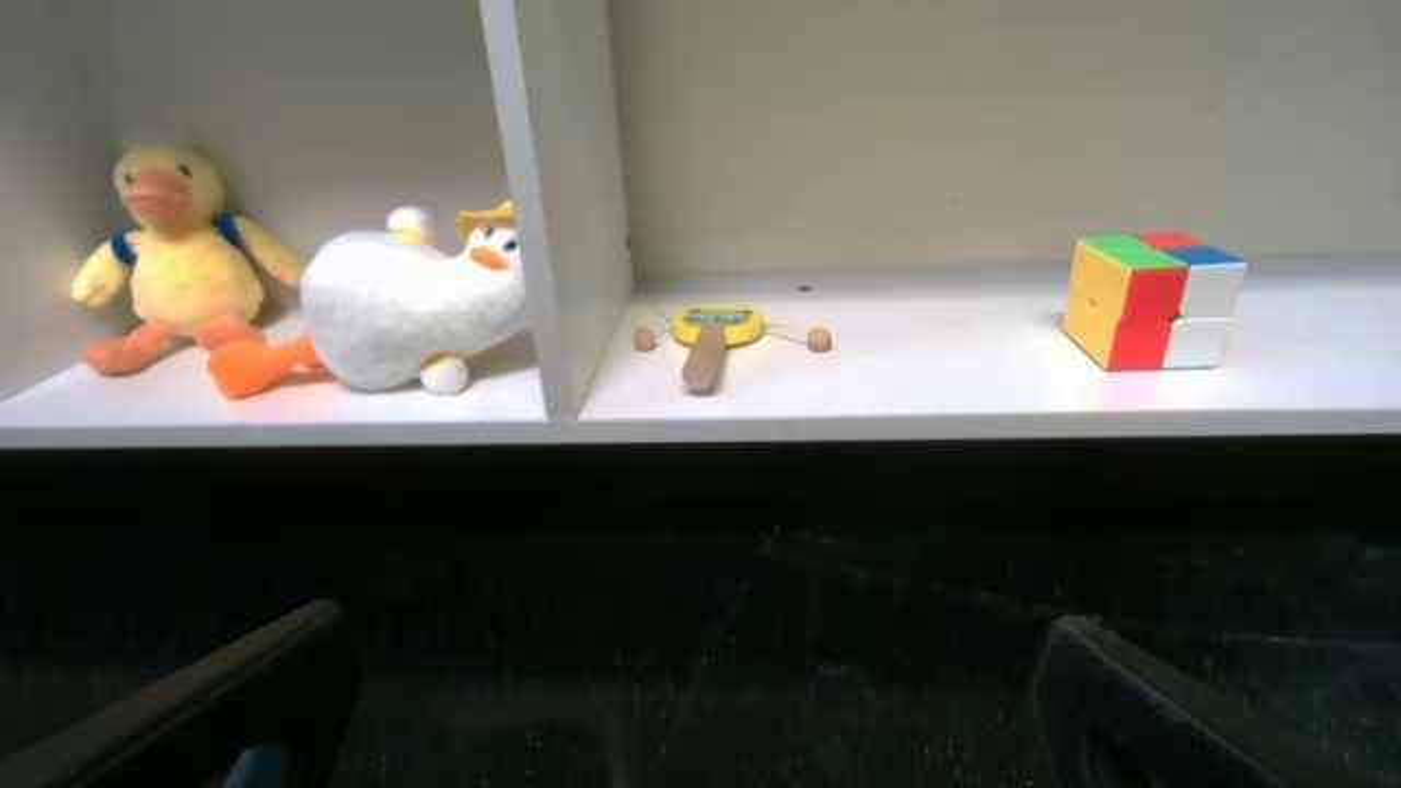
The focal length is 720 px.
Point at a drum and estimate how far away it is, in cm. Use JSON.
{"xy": [716, 340], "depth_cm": 36.0}
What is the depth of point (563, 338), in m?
0.300
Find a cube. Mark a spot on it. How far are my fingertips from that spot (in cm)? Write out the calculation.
Where the fingertips would meet: pixel (698, 621), depth ≈ 9.9 cm
Cube: pixel (1152, 300), depth ≈ 31.0 cm
Forward = object depth − fingertip depth = 31.0 − 9.9 = 21.1 cm
Right of the fingertips ≈ 19.8 cm
Down from the fingertips ≈ -7.4 cm
Straight-line distance = √(forward² + right² + down²) = √(21.1² + 19.8² + (-7.4)²) = 29.9 cm
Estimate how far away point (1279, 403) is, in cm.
29.1
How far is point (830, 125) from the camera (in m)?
0.423
